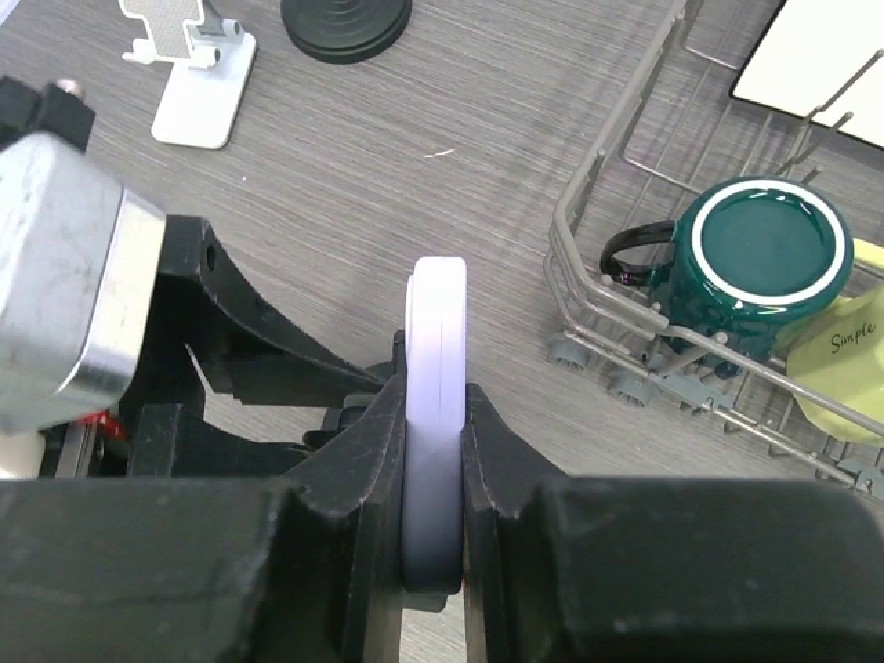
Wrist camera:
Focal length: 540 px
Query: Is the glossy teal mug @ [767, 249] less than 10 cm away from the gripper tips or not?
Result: no
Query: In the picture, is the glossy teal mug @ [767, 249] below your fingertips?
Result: No.
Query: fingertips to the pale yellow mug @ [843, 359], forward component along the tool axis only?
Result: Looks like 0.086 m.
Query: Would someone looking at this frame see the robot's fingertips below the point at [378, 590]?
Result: No.
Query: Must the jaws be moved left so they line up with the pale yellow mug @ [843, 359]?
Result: no
